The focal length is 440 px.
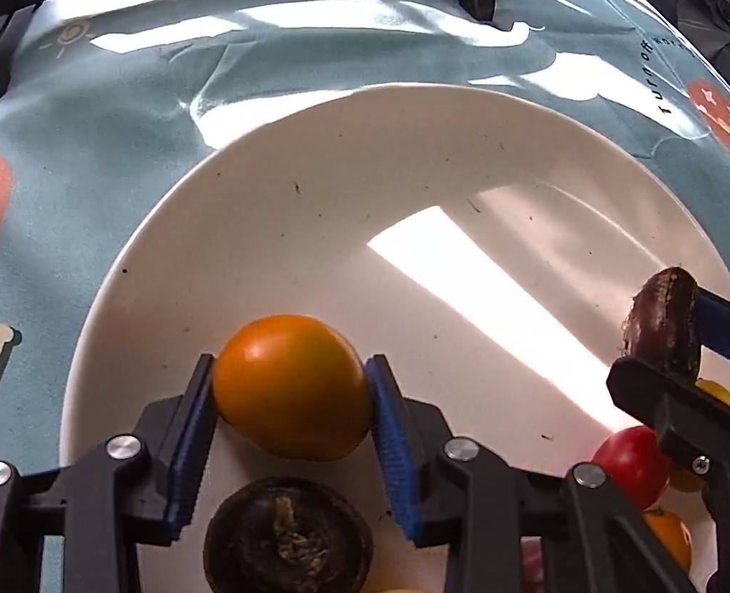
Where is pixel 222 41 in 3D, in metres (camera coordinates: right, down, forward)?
(-0.072, -0.136, 0.198)

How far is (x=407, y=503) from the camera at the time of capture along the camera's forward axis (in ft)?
0.25

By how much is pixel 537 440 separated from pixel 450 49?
220 millimetres

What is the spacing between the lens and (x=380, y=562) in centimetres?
11.5

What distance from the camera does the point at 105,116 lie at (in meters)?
0.17

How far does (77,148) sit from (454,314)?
174mm

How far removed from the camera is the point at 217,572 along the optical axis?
0.289 ft

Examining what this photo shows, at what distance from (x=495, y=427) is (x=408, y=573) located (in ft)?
0.18

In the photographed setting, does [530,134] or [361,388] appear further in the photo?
[530,134]

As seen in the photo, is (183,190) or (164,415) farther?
(183,190)

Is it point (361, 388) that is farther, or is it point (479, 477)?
point (361, 388)

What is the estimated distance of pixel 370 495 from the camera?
4.88 inches

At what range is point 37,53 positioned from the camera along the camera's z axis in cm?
18.7

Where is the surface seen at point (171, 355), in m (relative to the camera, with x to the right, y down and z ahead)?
(-0.056, 0.018, 0.120)

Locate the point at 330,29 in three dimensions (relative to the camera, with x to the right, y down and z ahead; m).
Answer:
(-0.015, -0.150, 0.217)

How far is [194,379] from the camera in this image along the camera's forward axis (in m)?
0.10

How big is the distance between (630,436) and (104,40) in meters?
0.32

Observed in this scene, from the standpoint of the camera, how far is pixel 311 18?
0.721 ft

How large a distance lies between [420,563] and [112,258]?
0.15m

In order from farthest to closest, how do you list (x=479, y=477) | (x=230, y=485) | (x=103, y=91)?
(x=103, y=91)
(x=230, y=485)
(x=479, y=477)

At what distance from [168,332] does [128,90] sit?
0.446 ft

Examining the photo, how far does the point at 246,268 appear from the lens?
14.1 cm

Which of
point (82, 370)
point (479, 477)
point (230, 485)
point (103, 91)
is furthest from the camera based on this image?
point (103, 91)
